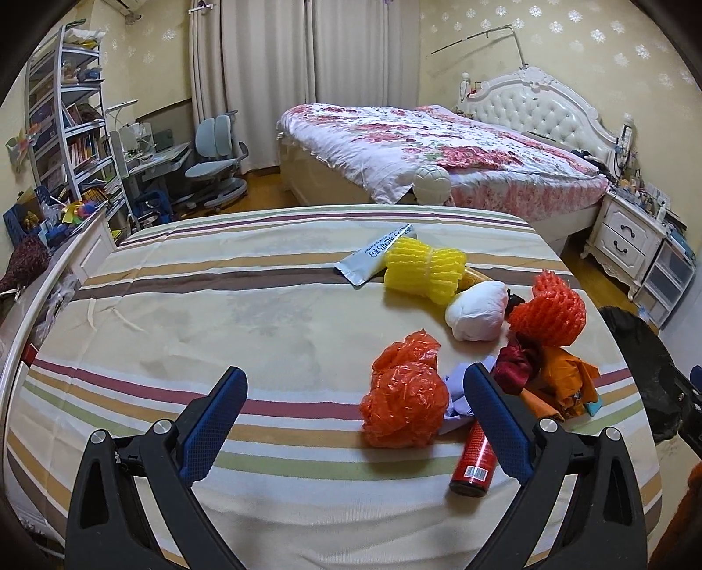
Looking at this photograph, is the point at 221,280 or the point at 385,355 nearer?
the point at 385,355

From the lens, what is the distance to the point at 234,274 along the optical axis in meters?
0.274

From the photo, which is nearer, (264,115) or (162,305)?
(162,305)

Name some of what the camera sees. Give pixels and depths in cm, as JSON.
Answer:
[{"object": "striped bed", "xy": [175, 307], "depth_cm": 23.8}, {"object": "silver tube", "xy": [373, 257], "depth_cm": 26.6}, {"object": "red can", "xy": [475, 460], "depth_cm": 11.8}, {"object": "crumpled orange plastic bag", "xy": [404, 394], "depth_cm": 13.0}, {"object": "white wad", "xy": [478, 316], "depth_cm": 18.6}]

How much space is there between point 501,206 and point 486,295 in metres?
0.710

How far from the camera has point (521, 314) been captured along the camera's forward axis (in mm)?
167

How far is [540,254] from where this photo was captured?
308 millimetres

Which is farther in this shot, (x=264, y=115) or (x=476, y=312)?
(x=264, y=115)

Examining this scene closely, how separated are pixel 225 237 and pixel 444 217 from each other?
0.317 m

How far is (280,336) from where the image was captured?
21.1 cm

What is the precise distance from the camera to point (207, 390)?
172mm

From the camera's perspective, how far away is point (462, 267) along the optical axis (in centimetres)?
20.6

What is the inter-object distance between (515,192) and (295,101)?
7.792ft

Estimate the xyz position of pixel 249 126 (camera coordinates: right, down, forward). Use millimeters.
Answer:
(-1025, -1645, 2099)

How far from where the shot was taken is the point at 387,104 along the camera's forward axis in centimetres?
248.3

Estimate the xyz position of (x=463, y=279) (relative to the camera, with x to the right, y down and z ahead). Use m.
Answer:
(0.101, -0.014, 0.235)

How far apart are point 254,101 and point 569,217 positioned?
2.691 metres

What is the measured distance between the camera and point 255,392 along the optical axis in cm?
17.3
